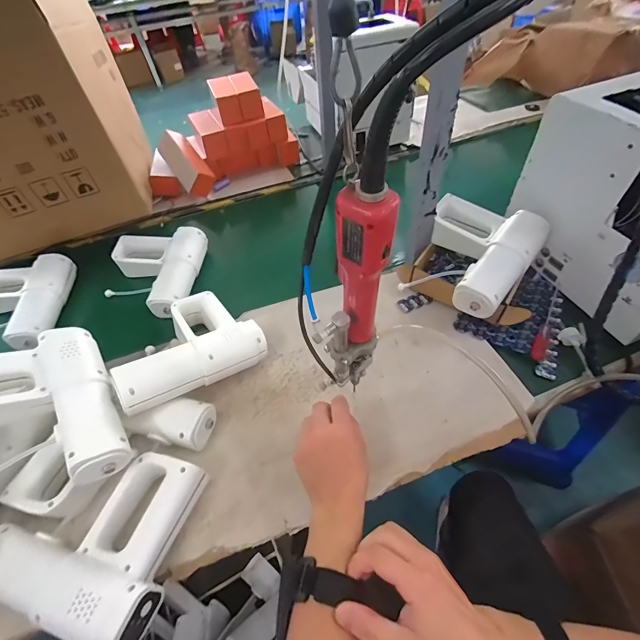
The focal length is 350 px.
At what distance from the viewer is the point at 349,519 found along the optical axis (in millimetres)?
371

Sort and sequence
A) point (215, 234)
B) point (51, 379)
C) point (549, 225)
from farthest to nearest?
point (215, 234)
point (549, 225)
point (51, 379)

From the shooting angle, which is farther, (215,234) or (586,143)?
(215,234)

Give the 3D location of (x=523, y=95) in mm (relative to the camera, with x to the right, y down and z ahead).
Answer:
(691, -761, 1188)

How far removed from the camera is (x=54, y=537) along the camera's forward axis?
0.43 meters

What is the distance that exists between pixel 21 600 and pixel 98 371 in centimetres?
24.2

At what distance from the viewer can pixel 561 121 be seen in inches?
20.14

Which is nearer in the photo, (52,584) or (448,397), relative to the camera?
(52,584)

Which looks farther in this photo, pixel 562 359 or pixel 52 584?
pixel 562 359

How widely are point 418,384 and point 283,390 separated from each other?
0.690 ft

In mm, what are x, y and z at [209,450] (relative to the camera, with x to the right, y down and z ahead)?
(-156, 185, 496)

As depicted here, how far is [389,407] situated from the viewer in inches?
20.68

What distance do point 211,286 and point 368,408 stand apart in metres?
0.48

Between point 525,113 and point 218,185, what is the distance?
94.3cm

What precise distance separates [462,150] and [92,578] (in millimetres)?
1730

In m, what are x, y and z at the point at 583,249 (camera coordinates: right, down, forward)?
(0.414, -0.110, 0.551)

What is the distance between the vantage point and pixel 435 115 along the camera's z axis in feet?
1.55

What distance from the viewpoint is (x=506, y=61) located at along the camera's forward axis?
107.3cm

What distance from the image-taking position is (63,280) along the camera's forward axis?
2.322 feet

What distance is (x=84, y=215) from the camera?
749mm

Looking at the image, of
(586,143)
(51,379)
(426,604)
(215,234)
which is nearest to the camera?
(426,604)

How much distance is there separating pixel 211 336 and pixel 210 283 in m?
0.32

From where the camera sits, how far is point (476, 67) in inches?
43.71
